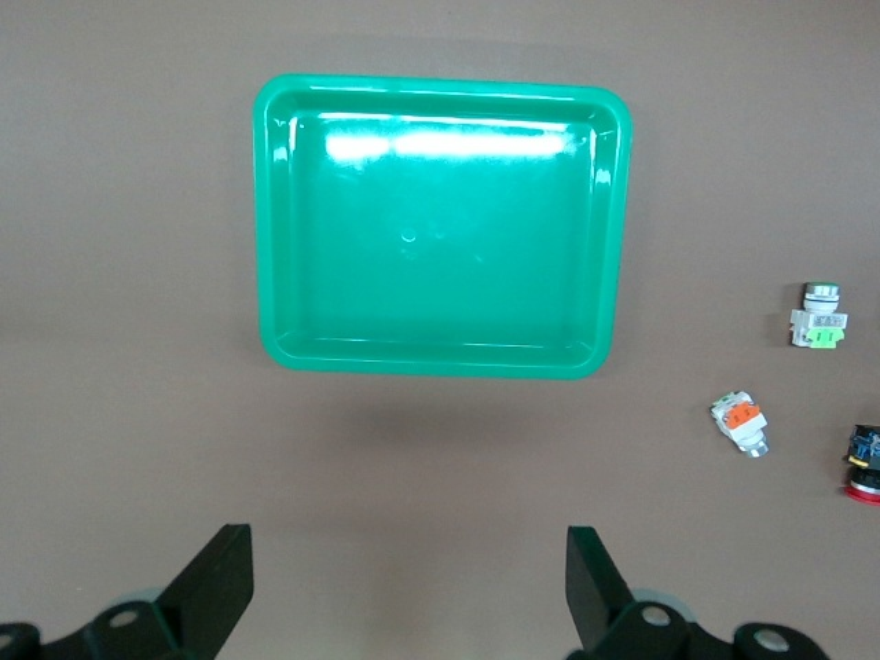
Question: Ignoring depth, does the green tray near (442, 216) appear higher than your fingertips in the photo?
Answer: Yes.

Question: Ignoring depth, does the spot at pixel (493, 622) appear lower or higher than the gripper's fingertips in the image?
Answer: Lower.

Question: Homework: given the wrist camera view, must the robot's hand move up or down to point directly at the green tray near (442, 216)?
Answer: up

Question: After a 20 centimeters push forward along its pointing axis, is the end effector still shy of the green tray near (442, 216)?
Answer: Yes.

